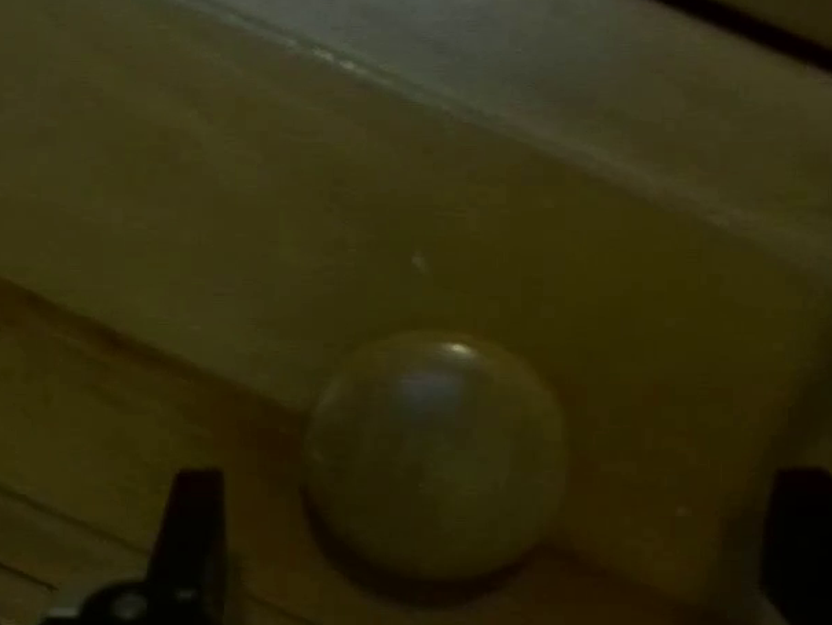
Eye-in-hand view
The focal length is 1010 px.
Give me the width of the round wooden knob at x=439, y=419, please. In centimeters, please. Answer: Roughly 4.4 cm.
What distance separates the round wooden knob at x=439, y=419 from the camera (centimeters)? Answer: The round wooden knob at x=439, y=419 sits about 16.7 cm away.
